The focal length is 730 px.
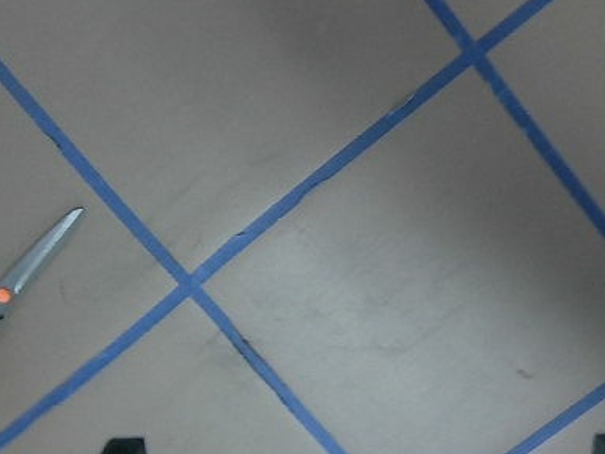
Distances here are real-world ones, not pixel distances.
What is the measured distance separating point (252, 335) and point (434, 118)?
18.6 cm

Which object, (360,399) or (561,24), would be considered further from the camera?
(360,399)

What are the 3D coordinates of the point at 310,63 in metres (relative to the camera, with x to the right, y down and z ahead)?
(0.005, -0.102, 0.456)

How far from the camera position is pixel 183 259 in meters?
0.48

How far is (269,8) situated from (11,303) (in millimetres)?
256

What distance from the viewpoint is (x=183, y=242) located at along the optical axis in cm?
47.8

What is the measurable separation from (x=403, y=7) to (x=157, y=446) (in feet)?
1.09

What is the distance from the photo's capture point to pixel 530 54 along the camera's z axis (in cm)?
45.6

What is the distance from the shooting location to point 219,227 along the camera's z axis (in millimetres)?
476

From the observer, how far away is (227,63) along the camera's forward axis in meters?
0.46

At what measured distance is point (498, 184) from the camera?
1.537ft

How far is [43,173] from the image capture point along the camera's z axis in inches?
18.55

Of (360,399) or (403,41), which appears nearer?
(403,41)

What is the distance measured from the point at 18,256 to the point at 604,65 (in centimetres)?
39.6

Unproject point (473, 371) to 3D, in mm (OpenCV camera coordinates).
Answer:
(116, 98, 489)

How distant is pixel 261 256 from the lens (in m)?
0.48

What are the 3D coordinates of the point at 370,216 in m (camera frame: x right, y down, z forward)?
(0.044, -0.007, 0.474)

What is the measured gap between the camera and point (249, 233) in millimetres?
477

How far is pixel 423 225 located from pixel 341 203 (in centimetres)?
5.5

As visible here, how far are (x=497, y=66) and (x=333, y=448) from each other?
0.905 feet
